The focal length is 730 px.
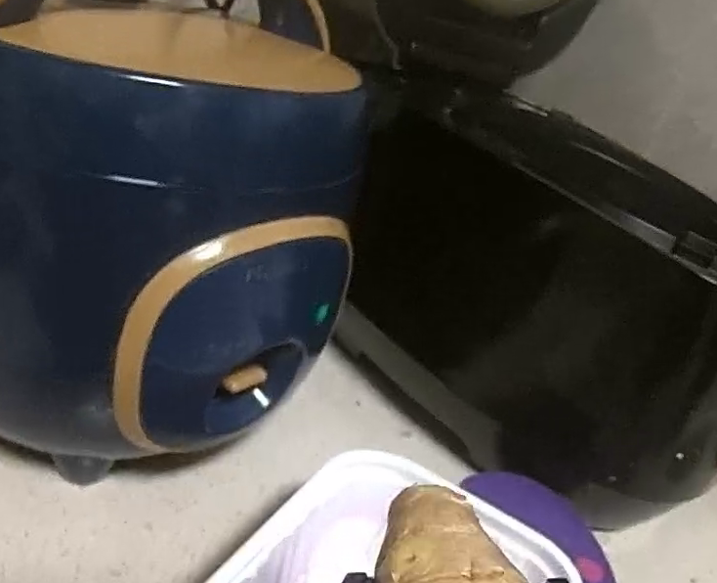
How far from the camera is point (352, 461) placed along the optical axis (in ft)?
0.957

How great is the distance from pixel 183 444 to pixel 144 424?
28 mm

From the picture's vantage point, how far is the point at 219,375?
0.892 ft

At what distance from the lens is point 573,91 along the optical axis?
0.659 m

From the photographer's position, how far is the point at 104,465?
306 mm

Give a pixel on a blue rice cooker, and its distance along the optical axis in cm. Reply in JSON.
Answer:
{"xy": [127, 243], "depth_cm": 23.4}

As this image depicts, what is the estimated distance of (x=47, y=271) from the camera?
0.767 feet

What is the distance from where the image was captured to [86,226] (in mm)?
230

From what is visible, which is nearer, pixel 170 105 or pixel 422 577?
pixel 422 577

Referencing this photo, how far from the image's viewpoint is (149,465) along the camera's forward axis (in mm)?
330

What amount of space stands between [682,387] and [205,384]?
0.220 metres

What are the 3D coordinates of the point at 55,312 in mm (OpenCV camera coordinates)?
(-106, 4, 239)

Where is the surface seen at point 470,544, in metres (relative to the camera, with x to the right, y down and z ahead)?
(0.021, 0.048, 0.132)

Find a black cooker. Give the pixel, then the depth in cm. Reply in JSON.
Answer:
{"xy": [567, 321], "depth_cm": 34.3}

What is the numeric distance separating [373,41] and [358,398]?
0.237 meters

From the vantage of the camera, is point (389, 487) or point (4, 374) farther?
point (389, 487)

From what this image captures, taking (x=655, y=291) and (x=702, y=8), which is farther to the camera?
(x=702, y=8)

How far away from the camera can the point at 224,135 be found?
0.776ft

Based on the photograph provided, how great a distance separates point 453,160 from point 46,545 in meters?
0.271
